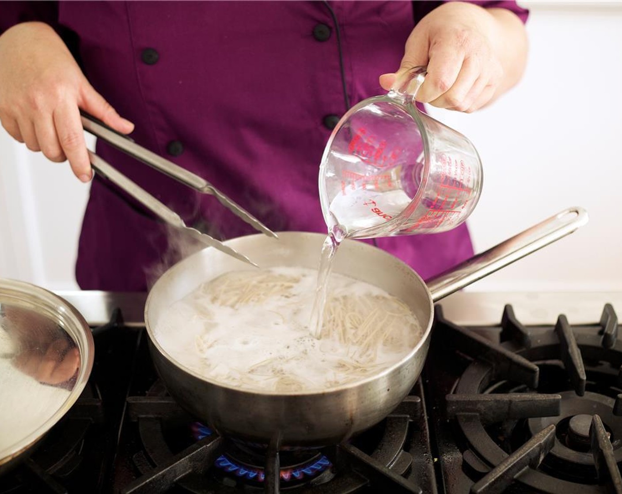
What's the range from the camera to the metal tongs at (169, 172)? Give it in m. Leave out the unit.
0.962
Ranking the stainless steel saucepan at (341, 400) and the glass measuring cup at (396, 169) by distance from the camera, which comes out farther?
glass measuring cup
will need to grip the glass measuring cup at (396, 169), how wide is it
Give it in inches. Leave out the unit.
5.2
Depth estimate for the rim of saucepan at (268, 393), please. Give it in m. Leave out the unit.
0.780
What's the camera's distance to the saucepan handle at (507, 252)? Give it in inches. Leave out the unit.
36.9
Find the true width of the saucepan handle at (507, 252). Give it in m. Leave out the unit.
0.019
